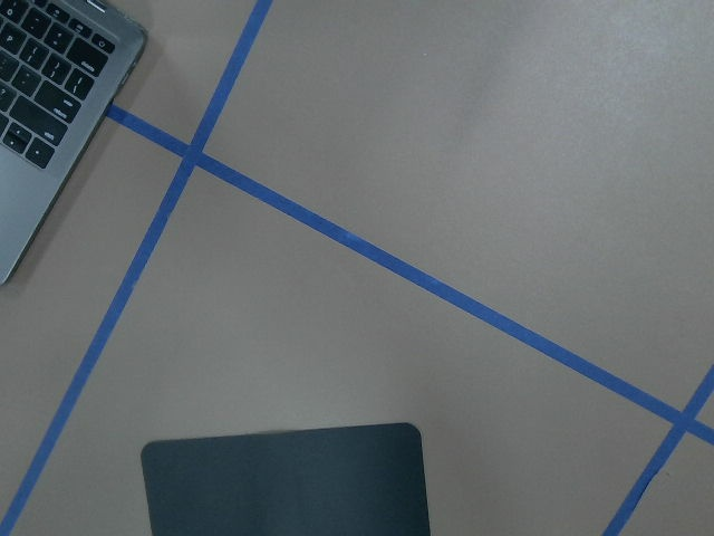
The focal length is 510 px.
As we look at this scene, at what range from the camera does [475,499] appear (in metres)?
0.374

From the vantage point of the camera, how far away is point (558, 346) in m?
0.359

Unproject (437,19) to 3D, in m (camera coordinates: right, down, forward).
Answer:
(0.054, -0.164, 0.343)

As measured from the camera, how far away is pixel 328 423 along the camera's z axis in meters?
0.375

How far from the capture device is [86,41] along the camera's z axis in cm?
35.3

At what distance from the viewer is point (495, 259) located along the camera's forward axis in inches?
14.02

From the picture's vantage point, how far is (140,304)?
1.232 feet

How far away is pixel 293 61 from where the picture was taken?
1.154 ft

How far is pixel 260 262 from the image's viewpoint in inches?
14.44

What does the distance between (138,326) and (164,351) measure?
2.6cm

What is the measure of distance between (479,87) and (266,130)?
14.8 cm

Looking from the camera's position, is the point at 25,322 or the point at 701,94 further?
the point at 25,322

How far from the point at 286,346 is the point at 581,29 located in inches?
11.58

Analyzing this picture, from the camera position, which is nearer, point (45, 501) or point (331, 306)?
point (331, 306)

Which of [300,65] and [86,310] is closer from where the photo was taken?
[300,65]

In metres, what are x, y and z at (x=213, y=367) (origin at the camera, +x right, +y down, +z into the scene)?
(-0.105, 0.074, 0.377)

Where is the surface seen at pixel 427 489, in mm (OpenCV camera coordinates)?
(51, 163, 375)

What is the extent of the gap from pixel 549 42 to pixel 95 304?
0.367m

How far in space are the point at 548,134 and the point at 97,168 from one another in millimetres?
316

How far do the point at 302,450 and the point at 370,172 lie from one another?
0.679 feet

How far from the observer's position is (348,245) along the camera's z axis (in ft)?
1.186
